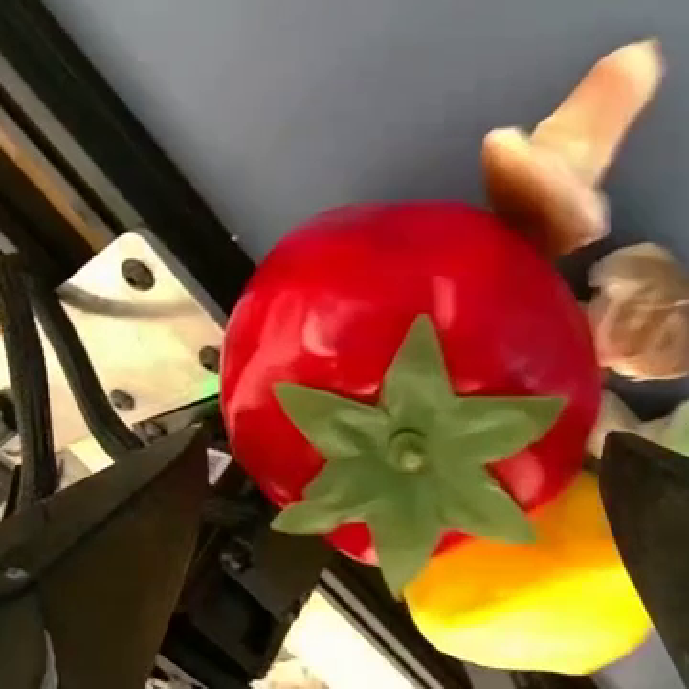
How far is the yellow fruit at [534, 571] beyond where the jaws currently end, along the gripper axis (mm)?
16 millimetres.
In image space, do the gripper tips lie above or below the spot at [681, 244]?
Below.
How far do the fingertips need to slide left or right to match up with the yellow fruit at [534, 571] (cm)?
Right 3.6 centimetres.
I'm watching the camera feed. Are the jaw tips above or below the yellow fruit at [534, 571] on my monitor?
Above.
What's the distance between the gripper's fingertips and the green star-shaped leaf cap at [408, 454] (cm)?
1.4 centimetres.
